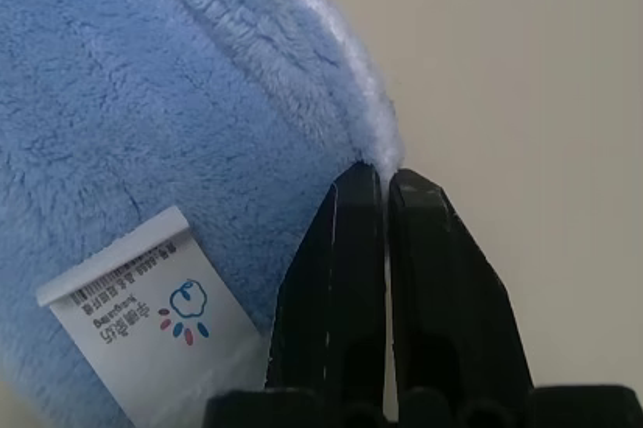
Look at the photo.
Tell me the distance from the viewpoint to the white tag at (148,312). 12.3 cm.
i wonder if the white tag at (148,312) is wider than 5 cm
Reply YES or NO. NO.
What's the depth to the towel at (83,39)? 13.0 cm.
